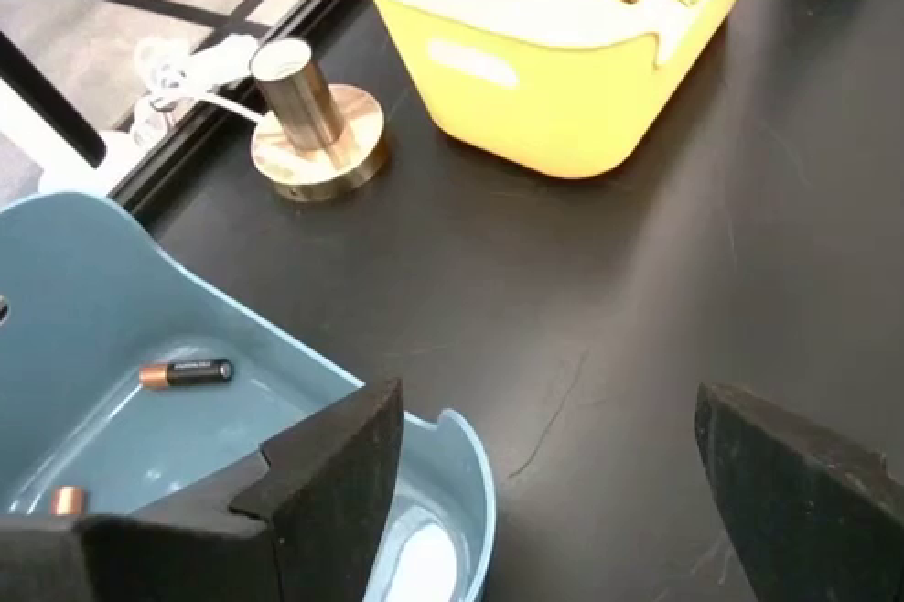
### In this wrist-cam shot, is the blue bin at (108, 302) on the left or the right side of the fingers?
Left.

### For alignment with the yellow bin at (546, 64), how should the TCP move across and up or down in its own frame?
Right: 0.018 meters / up: 0.071 meters.

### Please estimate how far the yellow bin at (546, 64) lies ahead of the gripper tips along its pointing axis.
Around 0.267 meters.

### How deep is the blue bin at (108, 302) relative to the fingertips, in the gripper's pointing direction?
Around 0.216 meters.

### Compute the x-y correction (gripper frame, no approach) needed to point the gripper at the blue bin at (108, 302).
Left: 0.230 meters / down: 0.055 meters.

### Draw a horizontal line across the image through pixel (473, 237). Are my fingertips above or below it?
Below.

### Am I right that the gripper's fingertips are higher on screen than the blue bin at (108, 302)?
No.

